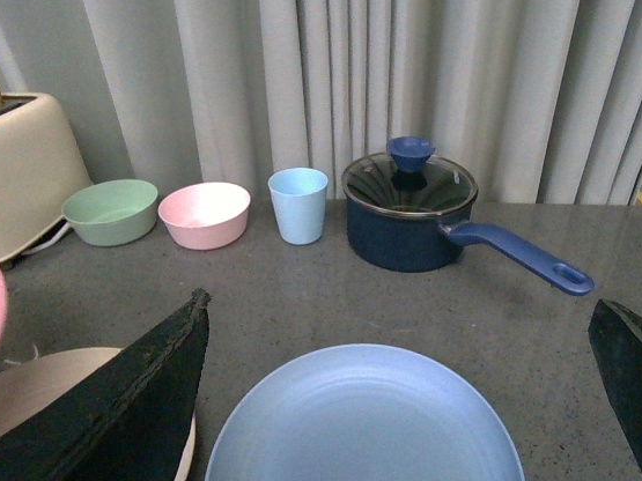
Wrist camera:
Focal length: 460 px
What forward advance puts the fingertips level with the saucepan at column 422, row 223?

Something like 14 in.

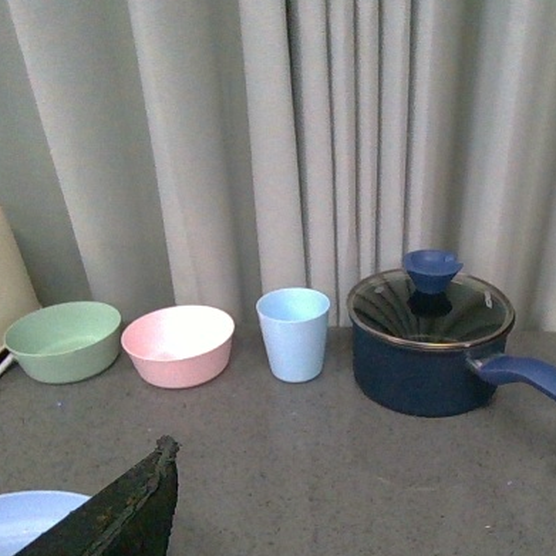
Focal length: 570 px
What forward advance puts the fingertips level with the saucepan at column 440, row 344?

Something like 14 in.

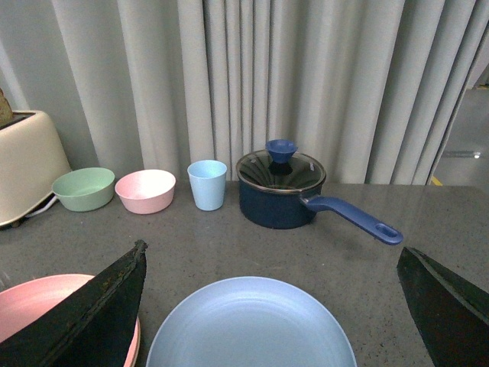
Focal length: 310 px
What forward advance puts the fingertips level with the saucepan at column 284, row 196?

Something like 14 in.

